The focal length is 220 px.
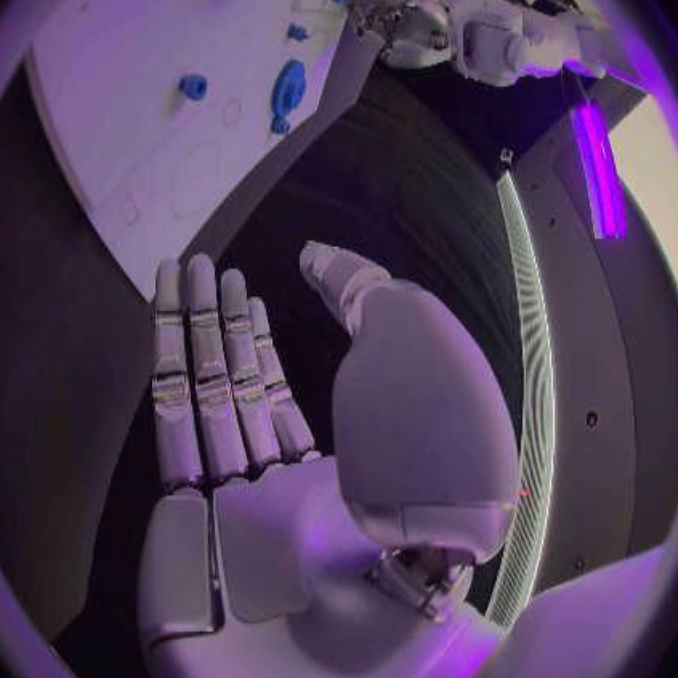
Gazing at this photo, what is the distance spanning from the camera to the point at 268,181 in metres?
0.34

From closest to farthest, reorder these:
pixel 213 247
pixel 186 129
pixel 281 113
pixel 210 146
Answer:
pixel 186 129 → pixel 210 146 → pixel 281 113 → pixel 213 247

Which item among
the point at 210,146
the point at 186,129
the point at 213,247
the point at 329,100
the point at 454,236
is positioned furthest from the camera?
the point at 454,236

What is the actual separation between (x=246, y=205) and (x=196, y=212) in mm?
143

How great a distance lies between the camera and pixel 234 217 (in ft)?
0.93

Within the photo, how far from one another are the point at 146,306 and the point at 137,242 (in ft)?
0.25

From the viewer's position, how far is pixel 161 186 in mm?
114

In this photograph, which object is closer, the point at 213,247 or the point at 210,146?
the point at 210,146

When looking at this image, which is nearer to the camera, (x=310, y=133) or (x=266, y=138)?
(x=266, y=138)

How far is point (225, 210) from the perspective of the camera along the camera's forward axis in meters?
0.25

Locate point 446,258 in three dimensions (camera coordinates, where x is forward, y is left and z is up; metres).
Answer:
(1.104, -0.603, 0.353)

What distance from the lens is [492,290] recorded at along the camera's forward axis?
1309mm

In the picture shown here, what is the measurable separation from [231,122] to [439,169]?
169.7cm

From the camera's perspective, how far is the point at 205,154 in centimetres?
14.4

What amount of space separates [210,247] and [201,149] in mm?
140

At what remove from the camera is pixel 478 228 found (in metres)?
1.41

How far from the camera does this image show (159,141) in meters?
0.09

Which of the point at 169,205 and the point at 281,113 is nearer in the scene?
the point at 169,205

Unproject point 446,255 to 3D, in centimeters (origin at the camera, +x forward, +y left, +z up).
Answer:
(111.0, -60.8, 37.0)

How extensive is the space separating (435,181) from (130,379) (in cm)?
166.0

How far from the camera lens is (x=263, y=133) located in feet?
0.71

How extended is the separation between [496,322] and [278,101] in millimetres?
1550

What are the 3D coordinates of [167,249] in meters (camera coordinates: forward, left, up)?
(0.158, 0.161, 0.068)
